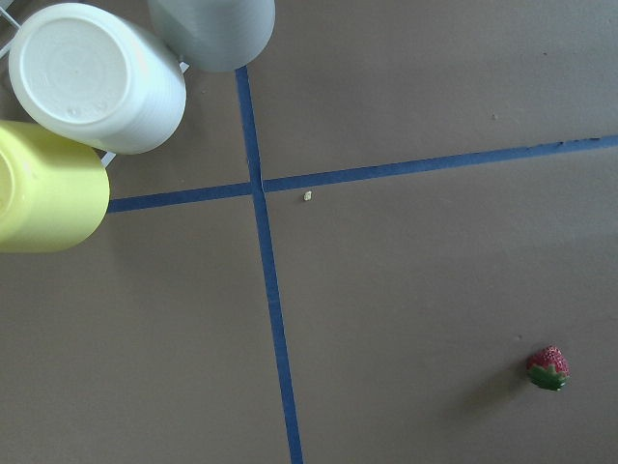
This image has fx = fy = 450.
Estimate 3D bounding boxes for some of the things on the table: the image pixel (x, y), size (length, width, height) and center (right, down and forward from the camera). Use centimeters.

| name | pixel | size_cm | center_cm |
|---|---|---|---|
| red toy strawberry | [547, 368] | [3.6, 2.4, 3.0] | [20.0, 11.3, 37.6] |

